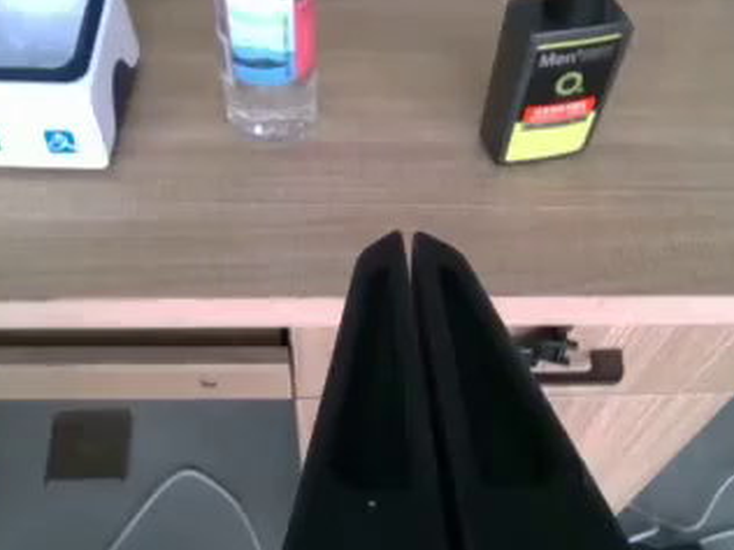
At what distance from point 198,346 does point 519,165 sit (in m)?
0.24

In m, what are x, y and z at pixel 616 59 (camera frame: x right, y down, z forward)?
(0.143, -0.124, 0.442)

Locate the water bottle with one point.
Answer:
(261, 10)

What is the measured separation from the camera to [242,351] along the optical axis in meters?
0.50

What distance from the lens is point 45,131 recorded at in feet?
1.45

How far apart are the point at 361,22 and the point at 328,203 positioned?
18.1 cm

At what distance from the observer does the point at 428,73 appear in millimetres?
548

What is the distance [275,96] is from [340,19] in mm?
132

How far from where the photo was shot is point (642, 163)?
1.665 feet

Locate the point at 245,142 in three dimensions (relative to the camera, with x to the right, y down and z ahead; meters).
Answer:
(-0.080, -0.086, 0.495)

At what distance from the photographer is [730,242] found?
1.553 feet

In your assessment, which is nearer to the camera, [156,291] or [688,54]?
[156,291]

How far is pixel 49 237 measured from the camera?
438 millimetres

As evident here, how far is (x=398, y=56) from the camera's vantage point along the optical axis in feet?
1.82

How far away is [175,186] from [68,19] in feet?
0.40

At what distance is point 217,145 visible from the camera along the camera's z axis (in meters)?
0.49
